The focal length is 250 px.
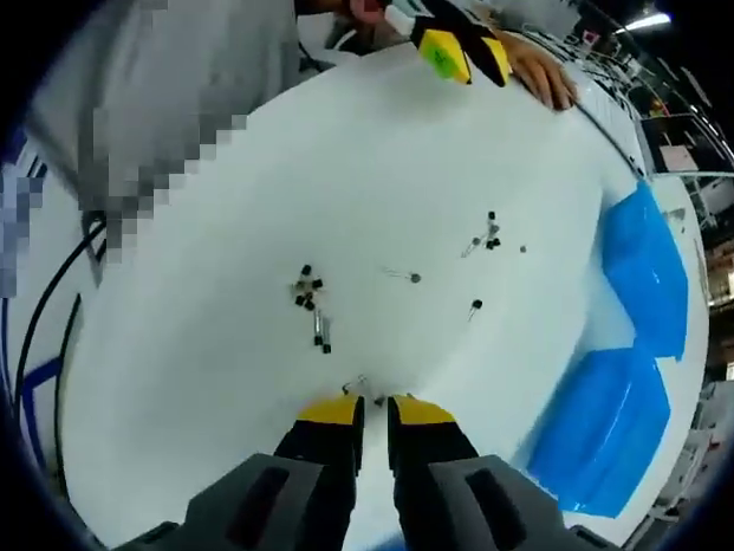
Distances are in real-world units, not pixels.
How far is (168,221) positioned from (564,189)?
13.04 inches

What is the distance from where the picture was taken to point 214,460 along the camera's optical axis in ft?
0.34

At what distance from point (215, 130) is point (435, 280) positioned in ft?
0.71

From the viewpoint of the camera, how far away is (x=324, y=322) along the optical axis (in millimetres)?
130

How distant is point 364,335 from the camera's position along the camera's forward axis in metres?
0.13

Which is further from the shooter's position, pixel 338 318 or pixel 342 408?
pixel 338 318

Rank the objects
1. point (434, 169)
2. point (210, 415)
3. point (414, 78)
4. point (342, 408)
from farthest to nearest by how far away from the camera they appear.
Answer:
point (414, 78), point (434, 169), point (210, 415), point (342, 408)

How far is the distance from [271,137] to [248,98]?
7.6 cm

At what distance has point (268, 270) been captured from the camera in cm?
13.5

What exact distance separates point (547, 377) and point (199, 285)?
0.776ft

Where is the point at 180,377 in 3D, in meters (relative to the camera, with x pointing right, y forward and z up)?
(-0.120, 0.116, -0.065)

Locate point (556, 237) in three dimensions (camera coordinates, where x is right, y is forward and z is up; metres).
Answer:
(0.146, 0.151, 0.031)

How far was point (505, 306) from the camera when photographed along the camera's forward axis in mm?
136

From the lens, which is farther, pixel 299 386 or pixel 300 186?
pixel 300 186

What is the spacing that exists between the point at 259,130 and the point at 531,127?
0.26m

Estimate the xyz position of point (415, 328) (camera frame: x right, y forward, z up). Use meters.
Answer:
(0.026, 0.131, -0.029)

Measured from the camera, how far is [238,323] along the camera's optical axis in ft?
0.42

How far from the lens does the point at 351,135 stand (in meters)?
0.16

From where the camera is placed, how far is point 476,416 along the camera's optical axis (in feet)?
0.39

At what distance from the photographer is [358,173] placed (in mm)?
153

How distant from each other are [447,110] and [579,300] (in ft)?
0.63

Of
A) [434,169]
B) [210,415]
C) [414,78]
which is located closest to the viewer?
[210,415]
